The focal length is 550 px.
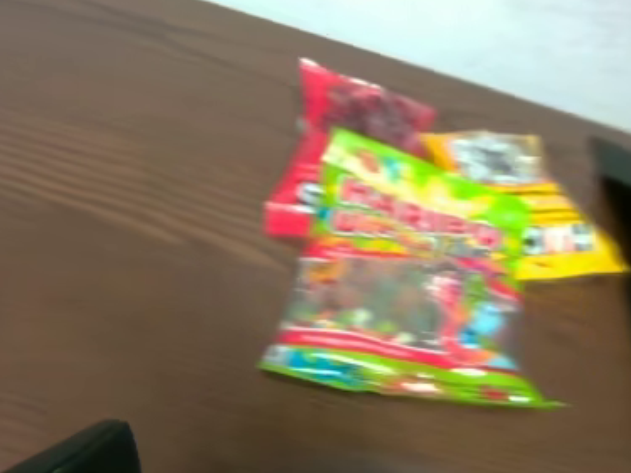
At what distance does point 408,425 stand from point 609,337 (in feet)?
0.538

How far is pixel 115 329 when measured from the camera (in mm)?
276

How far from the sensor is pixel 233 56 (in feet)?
1.682

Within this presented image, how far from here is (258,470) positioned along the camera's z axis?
0.770 ft

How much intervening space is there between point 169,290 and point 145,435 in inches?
3.26

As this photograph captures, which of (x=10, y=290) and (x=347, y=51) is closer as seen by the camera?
(x=10, y=290)

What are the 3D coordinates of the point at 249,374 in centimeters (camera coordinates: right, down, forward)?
(-3.1, 6.7, 26.9)

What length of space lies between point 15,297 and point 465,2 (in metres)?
0.490

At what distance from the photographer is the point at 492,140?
0.431 m

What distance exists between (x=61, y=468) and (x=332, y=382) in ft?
0.620

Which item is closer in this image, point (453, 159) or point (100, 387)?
point (100, 387)

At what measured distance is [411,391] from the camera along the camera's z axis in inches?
10.29

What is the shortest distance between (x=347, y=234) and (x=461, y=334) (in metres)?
0.087

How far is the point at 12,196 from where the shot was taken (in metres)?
0.330

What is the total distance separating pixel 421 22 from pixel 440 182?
295mm

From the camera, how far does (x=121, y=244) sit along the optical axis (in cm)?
31.7

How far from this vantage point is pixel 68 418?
0.239 meters

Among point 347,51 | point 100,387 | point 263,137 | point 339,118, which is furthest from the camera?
point 347,51

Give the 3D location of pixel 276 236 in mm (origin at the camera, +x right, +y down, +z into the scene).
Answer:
(-23, 0, 345)

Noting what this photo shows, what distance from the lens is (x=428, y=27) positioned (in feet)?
1.911

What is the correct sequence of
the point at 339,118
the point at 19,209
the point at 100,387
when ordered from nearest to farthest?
the point at 100,387 < the point at 19,209 < the point at 339,118

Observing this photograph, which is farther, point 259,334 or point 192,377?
point 259,334

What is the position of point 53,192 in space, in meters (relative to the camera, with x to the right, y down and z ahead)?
(-0.150, -0.025, 0.338)
